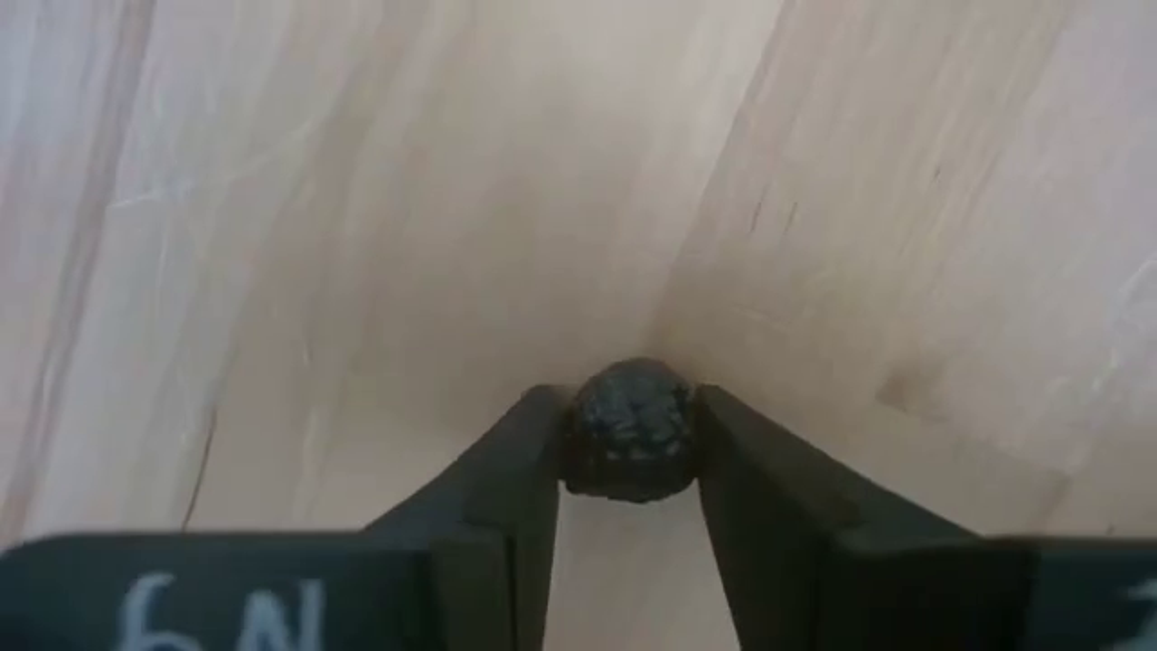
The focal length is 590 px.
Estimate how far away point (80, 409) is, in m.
0.100
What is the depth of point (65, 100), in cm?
9.1
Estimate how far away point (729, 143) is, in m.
0.099
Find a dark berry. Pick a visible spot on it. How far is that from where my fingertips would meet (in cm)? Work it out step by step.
Where the fingertips would meet: pixel (634, 423), depth ≈ 10.9 cm
Dark berry: pixel (630, 431), depth ≈ 9.4 cm
Forward = object depth - fingertip depth = 9.4 - 10.9 = -1.5 cm
Right of the fingertips ≈ -0.2 cm
Down from the fingertips ≈ -0.1 cm
Straight-line distance = √(forward² + right² + down²) = √((-1.5)² + (-0.2)² + (-0.1)²) = 1.5 cm
